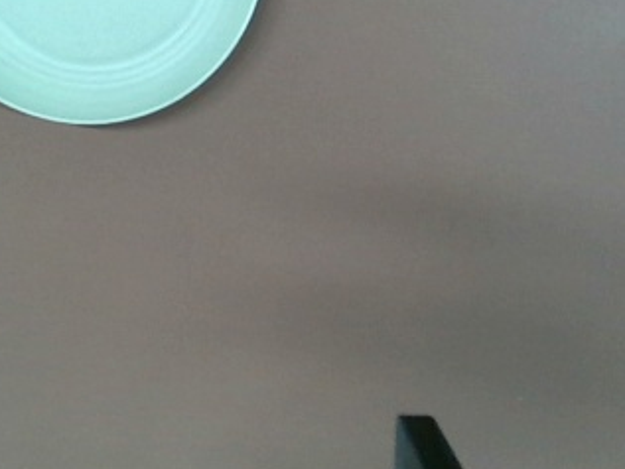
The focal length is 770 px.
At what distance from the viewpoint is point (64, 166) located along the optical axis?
504 millimetres

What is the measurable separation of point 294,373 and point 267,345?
3.0 cm

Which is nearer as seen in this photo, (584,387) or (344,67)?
(344,67)

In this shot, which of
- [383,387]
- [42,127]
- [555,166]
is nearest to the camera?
[42,127]

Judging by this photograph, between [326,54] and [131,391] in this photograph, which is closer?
[326,54]

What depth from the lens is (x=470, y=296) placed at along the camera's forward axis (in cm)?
56.9

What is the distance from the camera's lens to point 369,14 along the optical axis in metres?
0.49

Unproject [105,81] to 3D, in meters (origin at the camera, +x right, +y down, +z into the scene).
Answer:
(-0.135, -0.099, 0.480)

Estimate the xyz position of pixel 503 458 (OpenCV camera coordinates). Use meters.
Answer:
(0.142, 0.167, 0.617)

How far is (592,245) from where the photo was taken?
0.57 m

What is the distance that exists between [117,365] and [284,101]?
0.23 m

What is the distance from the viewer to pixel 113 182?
51.2 cm

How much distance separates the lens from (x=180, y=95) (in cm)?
47.3

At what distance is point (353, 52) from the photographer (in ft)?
1.64

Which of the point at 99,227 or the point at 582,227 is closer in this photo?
the point at 99,227

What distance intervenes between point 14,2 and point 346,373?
0.35m

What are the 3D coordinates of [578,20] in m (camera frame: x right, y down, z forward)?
(0.175, -0.142, 0.511)

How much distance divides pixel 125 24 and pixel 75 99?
0.06 metres

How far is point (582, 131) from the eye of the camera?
53.7cm

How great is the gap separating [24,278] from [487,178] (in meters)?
0.33

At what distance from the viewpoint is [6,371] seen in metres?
0.55

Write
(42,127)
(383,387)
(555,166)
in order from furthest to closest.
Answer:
(383,387) → (555,166) → (42,127)

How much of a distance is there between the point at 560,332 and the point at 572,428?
0.08 metres
